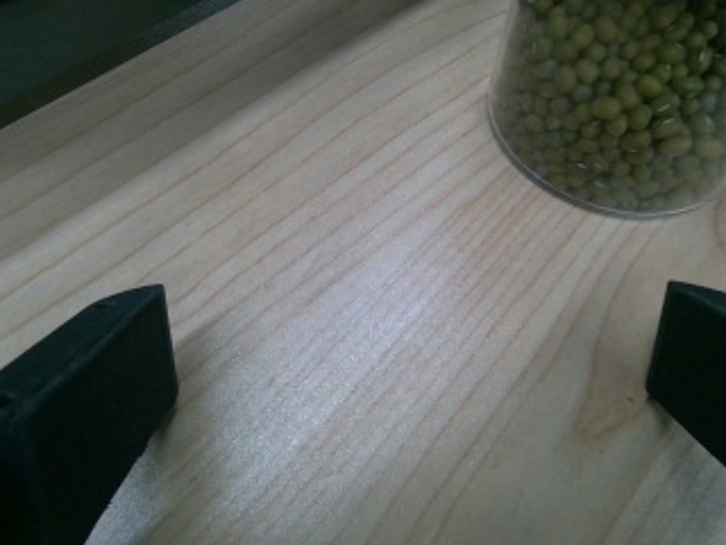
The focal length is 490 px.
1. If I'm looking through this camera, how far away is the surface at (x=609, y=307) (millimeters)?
105
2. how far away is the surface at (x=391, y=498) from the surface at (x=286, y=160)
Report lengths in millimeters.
80
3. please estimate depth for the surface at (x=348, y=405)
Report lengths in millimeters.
94
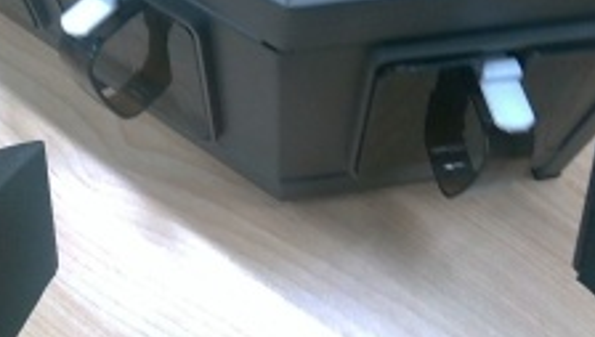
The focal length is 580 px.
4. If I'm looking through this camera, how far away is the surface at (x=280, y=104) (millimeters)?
188
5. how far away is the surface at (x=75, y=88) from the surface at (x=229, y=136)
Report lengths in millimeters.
109
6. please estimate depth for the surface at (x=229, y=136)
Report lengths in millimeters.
236
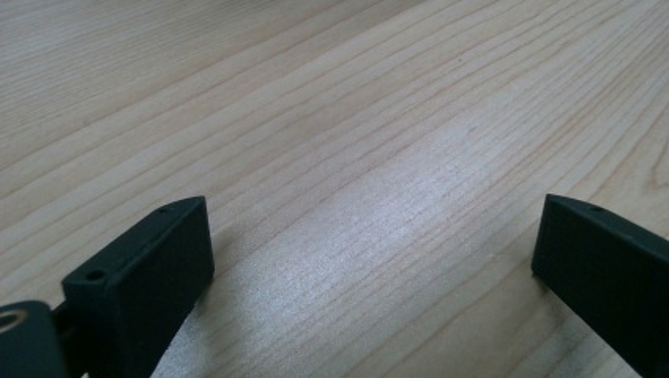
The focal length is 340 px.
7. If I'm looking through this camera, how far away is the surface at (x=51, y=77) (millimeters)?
177
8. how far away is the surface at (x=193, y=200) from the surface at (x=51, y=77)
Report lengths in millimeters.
154
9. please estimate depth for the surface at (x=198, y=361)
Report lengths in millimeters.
114
